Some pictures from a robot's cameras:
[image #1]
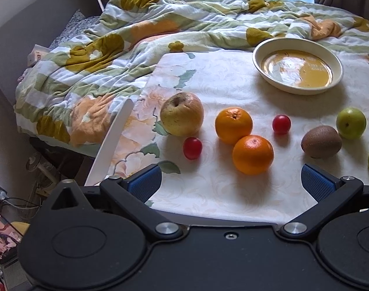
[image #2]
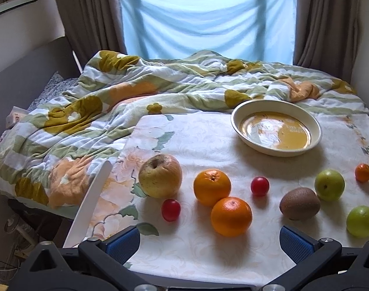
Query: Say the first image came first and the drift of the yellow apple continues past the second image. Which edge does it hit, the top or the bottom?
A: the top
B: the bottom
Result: B
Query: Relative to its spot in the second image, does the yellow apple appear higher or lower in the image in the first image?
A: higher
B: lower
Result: A
